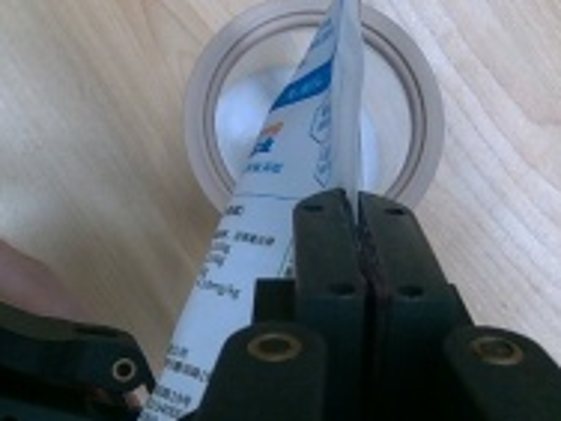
In terms of depth, which comes first from the camera: pixel [505, 264] or pixel [374, 22]? Answer in a sentence.
Answer:
Between pixel [505, 264] and pixel [374, 22], the one that comes first in depth is pixel [374, 22].
Kindly provide the distance between pixel [120, 79] and the small round jar at [419, 114]. Answer in a sentence.
Answer:
The straight-line distance between pixel [120, 79] and the small round jar at [419, 114] is 144 millimetres.
Who's farther from the camera here, pixel [553, 207] or pixel [395, 64]? Answer in a sentence.
Answer:
Of pixel [553, 207] and pixel [395, 64], the more remote from the camera is pixel [553, 207].
Find the real distance, not the image one, between pixel [505, 264] and pixel [547, 389]. Answer in a sentence.
Answer:
From pixel [505, 264] to pixel [547, 389] it is 236 millimetres.
Give the depth of the small round jar at [419, 114] relative to the camera. Answer in a sentence.
Answer:
From the viewpoint of this photo, the small round jar at [419, 114] is 198 millimetres away.
What's the distance to pixel [120, 79] from the camera position? Answer in a sentence.
Answer:
Measured from the camera, pixel [120, 79] is 285 millimetres away.
